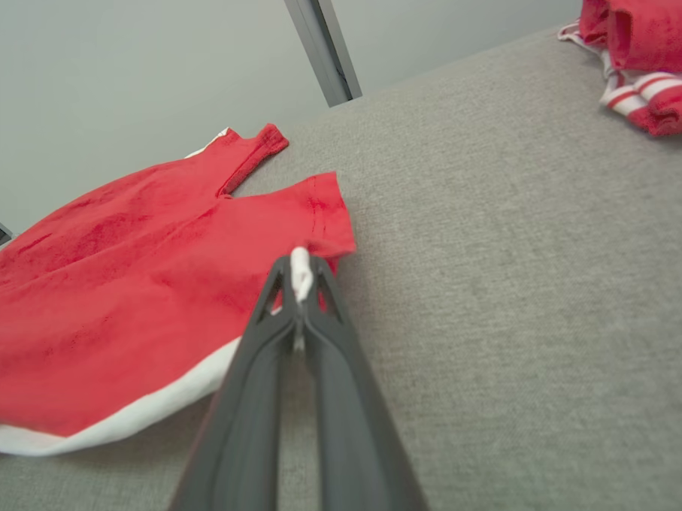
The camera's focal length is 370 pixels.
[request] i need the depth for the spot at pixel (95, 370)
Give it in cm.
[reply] 15.9 cm.
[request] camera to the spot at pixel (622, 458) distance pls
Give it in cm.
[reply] 10.5 cm.
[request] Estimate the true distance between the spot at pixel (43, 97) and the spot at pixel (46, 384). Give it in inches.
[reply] 30.9 in.
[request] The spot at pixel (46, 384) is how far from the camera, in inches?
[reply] 6.1 in.
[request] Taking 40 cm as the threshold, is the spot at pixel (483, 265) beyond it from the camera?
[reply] No.
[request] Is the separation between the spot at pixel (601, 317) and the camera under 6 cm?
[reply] No.
